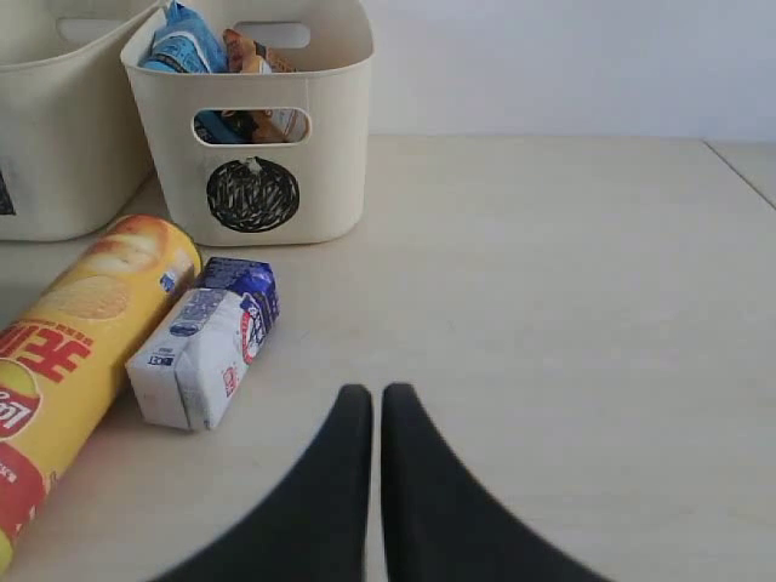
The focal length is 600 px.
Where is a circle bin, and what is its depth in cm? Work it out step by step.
Pixel: (317, 172)
Endpoints: (143, 123), (367, 123)
Span in pixels = 367 - 143 = 224 px
True span ≈ 15.8 cm
Distance from the camera = focal length * true span / span in pixels = 600 * 15.8 / 224 = 42.3 cm
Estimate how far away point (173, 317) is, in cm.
33.8
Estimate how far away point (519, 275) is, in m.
0.457
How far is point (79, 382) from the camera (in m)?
0.307
